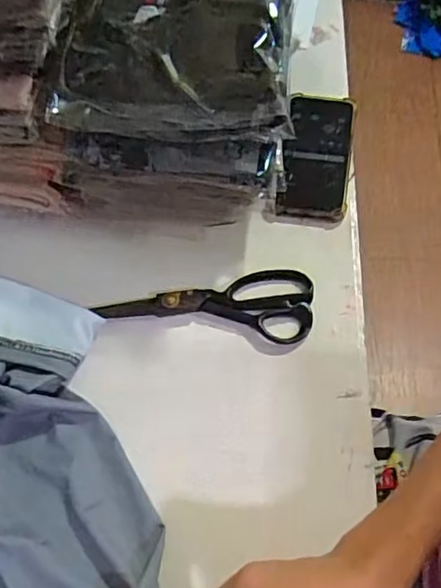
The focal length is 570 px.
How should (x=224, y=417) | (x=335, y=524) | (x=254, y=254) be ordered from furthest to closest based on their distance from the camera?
(x=254, y=254) → (x=224, y=417) → (x=335, y=524)

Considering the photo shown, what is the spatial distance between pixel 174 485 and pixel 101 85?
32.8 centimetres

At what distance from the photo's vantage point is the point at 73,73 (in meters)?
0.47

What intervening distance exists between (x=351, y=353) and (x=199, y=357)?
0.14 meters

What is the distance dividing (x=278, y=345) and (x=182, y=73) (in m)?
0.24

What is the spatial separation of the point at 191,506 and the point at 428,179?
151.0cm

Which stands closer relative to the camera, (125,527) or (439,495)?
(439,495)

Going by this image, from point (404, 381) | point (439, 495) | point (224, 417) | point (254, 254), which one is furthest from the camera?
point (404, 381)

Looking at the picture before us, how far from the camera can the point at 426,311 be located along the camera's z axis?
146.7cm

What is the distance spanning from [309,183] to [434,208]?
122.5 centimetres

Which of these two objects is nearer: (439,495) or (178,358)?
(439,495)

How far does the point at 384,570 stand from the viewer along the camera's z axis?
0.34 meters

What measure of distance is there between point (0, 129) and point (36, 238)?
0.373 feet

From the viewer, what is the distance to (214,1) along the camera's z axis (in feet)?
1.56

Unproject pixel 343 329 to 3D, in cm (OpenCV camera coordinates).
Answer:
(11.5, 3.4, 52.5)

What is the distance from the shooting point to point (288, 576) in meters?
0.33

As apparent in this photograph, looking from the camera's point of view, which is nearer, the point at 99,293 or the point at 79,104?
the point at 79,104

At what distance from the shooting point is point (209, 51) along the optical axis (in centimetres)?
46.6

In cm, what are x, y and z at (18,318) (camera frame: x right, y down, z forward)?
(-17.4, 2.2, 51.5)

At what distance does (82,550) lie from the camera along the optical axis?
1.447 feet

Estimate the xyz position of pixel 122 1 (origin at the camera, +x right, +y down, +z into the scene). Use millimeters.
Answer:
(-81, -246, 504)

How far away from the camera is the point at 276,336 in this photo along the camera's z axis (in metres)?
0.52

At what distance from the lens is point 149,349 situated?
52.6cm
